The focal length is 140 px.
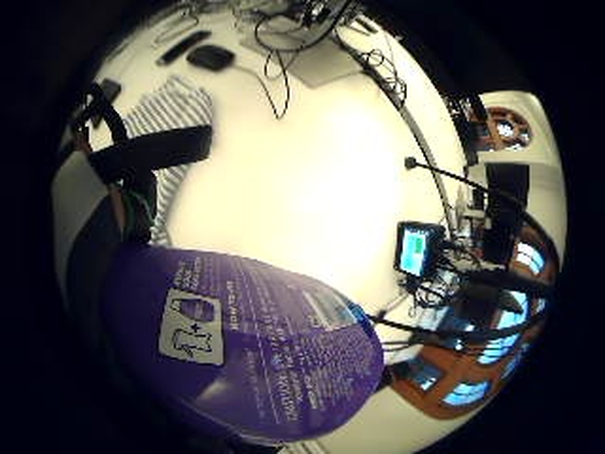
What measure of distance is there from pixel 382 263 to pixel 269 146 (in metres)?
0.341

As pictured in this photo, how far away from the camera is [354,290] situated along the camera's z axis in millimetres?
284

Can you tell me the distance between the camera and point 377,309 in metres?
0.318

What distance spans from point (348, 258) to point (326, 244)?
0.060 meters

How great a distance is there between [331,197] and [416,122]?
40.6 centimetres

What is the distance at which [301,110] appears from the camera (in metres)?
0.216

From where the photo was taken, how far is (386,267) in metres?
0.312

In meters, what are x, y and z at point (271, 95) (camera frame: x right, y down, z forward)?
(-0.063, -0.216, 0.194)

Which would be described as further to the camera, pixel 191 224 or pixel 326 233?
pixel 326 233

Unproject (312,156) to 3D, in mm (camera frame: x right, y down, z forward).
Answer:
(10, -106, 229)

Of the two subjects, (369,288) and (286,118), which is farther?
(369,288)

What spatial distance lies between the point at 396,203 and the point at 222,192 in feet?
1.171

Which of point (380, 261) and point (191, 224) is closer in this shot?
point (191, 224)

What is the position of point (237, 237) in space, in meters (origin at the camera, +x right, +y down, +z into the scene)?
(-0.106, 0.029, 0.203)

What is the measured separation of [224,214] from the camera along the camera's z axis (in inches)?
7.60

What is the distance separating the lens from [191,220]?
176 millimetres

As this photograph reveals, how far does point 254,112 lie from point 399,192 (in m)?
0.353

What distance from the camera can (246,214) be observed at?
0.670 ft

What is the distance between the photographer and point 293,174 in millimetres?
221

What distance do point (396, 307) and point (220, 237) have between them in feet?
1.708

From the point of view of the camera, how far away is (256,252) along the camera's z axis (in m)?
0.215
